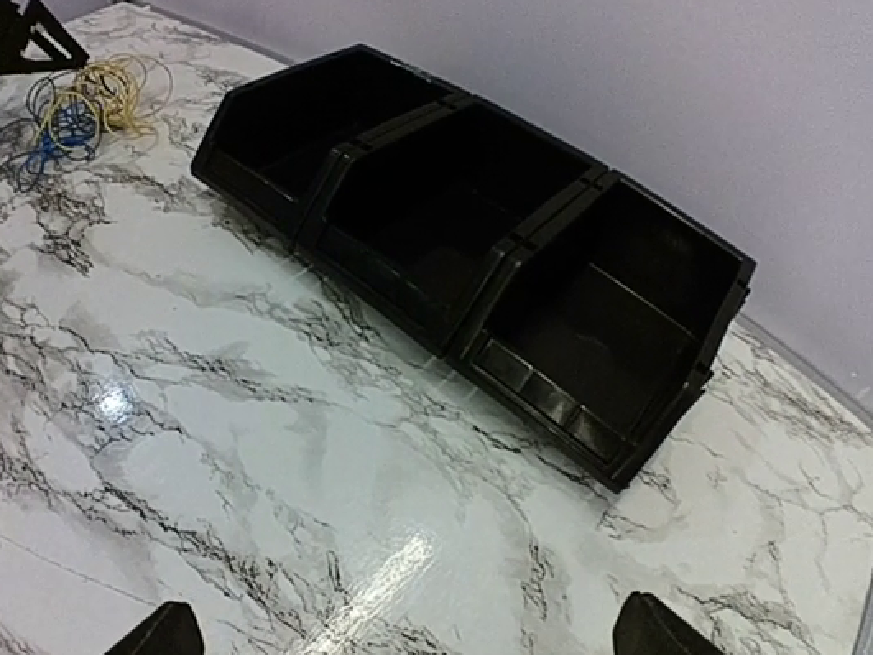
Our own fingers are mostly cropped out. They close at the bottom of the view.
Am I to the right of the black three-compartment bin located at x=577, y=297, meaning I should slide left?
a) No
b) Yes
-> a)
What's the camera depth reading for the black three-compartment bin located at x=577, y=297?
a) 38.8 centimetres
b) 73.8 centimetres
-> a)
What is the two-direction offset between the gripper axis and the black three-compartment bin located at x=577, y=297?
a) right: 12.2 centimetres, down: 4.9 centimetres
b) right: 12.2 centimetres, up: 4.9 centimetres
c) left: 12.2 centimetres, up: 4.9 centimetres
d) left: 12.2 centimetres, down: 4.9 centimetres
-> a)
